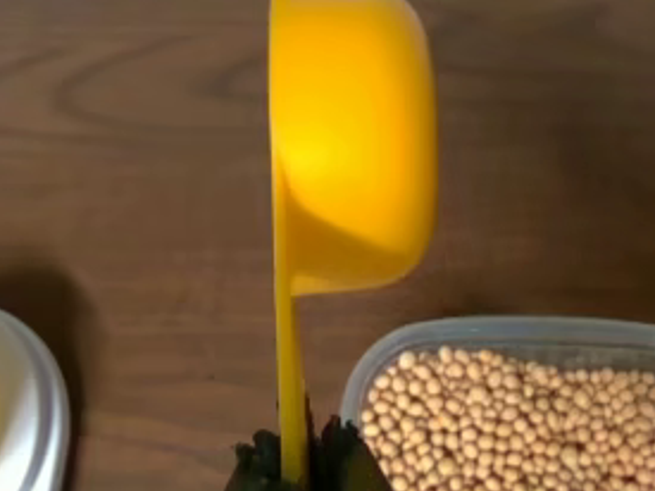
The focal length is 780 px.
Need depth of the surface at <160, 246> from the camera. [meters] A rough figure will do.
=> Approx. 0.45 meters
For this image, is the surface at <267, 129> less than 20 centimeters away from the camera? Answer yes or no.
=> No
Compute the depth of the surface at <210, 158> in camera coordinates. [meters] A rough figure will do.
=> Approx. 0.47 meters
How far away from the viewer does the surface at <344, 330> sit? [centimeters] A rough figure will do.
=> Approx. 42 centimeters
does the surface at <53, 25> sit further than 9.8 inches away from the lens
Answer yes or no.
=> Yes
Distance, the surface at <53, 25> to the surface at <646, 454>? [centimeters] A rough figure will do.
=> Approx. 46 centimeters
